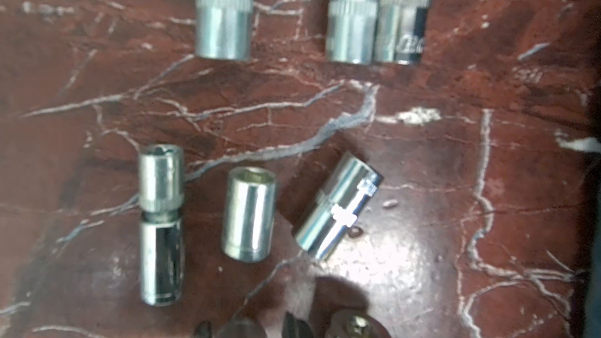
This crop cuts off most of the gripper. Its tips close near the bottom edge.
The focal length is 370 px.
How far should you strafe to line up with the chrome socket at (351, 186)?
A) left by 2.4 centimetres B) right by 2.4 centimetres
B

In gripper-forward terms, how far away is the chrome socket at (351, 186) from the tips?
1.2 centimetres

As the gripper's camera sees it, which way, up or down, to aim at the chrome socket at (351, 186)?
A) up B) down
A

